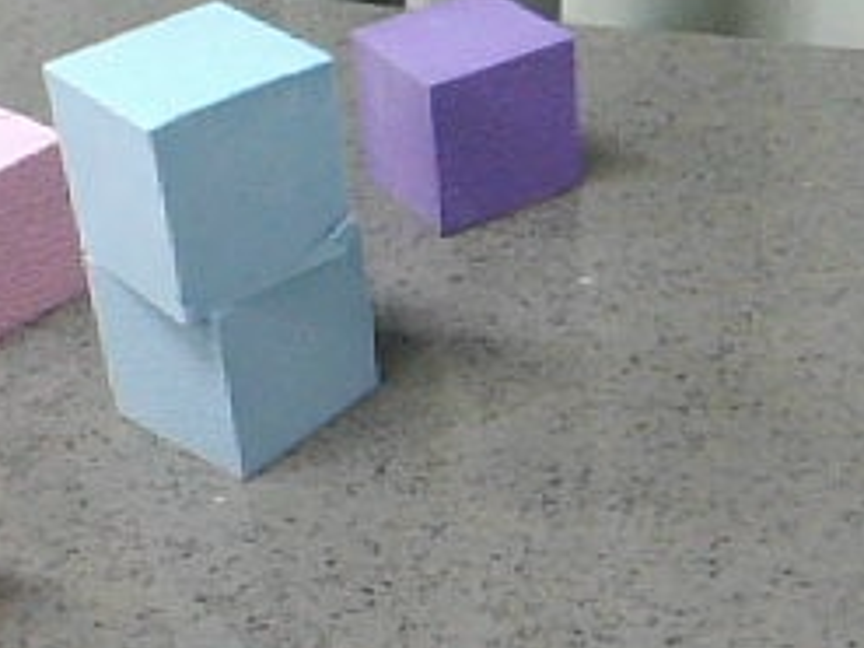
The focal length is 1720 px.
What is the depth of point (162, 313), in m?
0.50
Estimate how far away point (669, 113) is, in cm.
67.4
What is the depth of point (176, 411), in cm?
52.1
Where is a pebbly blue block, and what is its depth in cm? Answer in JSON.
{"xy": [197, 120], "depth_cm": 45.1}
